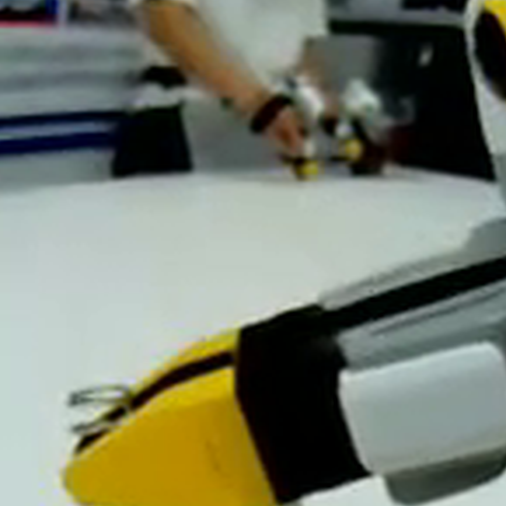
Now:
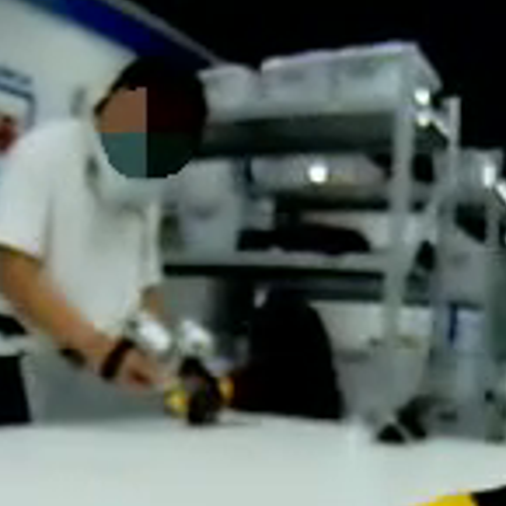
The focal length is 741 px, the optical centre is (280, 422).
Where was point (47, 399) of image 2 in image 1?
[208, 147]
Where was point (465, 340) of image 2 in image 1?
out of view
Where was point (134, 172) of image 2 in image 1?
out of view
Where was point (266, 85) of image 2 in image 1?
out of view
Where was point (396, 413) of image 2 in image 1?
out of view
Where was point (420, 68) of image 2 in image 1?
out of view
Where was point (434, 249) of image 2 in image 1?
out of view
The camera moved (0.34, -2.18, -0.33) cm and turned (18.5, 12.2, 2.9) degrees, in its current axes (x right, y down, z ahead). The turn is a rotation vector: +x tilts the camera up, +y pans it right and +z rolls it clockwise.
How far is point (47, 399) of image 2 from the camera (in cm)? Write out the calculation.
Match in image 1: (208, 147)
Lens distortion: too large to triangulate
Depth ≈ 150.5 cm
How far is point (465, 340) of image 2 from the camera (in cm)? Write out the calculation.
Match in image 1: out of view, so can't triangulate
Depth ≈ 398.3 cm
